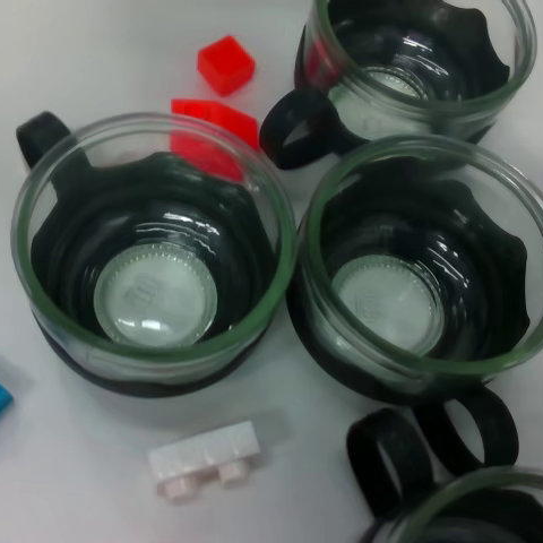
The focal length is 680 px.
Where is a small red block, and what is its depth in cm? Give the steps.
Position in the image: (225, 65)
Opposite edges: (210, 45), (242, 85)
Apparent size = √((242 - 210)² + (85 - 45)²) = 51 px
True size ≈ 1.9 cm
Distance = focal length · true size / apparent size = 680 · 1.9 / 51 = 25.3 cm
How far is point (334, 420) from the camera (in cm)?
21.7
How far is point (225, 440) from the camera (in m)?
0.21
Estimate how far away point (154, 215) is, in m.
0.23
